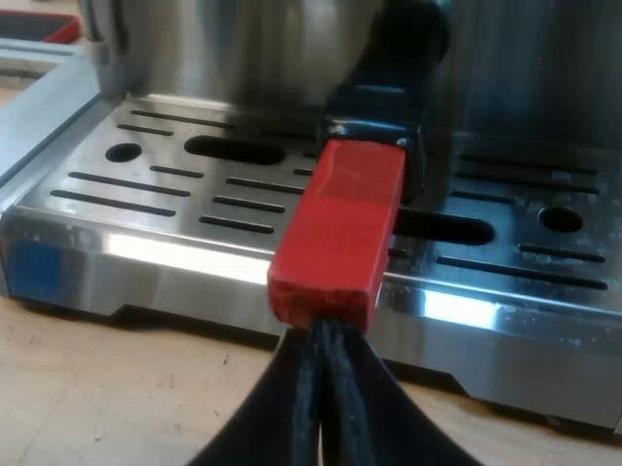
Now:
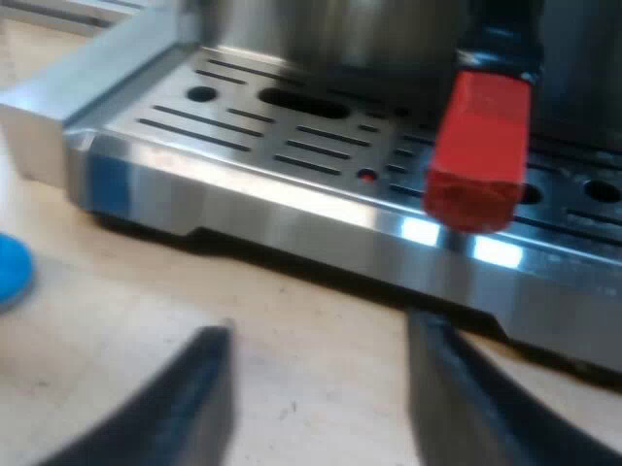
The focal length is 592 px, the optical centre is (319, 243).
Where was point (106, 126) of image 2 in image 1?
[18, 204]
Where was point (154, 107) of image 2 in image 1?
[70, 174]
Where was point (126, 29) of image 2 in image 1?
[48, 84]
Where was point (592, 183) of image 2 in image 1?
[549, 212]
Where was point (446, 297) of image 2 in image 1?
[398, 361]
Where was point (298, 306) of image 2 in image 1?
[244, 379]
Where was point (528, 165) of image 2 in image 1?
[478, 197]
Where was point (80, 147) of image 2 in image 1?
out of view
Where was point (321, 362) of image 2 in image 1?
hidden
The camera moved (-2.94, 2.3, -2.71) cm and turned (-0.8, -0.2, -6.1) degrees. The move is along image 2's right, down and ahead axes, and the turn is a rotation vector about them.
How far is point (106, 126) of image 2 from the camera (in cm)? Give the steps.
Match in image 1: (18, 204)
Lens distortion: small
With the camera's turn undone = (18, 204) rotated by (0.8, 0.2, 6.1) degrees = (26, 164)
Shift in x = 26 − 106 = -80 px
Pixels from centre = 26 − 319 = -293 px
Depth = (focal length × move right − pixels from centre × move ahead) / shift = (592 × (-2.94) − (-293) × (-2.71)) / (-80) = (-1740.48 − 794.03) / (-80) = -2534.51 / (-80) = 31.7 cm
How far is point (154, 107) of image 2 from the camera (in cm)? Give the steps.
Match in image 1: (70, 174)
Lens distortion: small
With the camera's turn undone = (70, 174) rotated by (0.8, 0.2, 6.1) degrees = (81, 140)
Shift in x = 81 − 154 = -73 px
Pixels from centre = 81 − 319 = -238 px
Depth = (focal length × move right − pixels from centre × move ahead) / shift = (592 × (-2.94) − (-238) × (-2.71)) / (-73) = (-1740.48 − 644.98) / (-73) = -2385.46 / (-73) = 32.7 cm
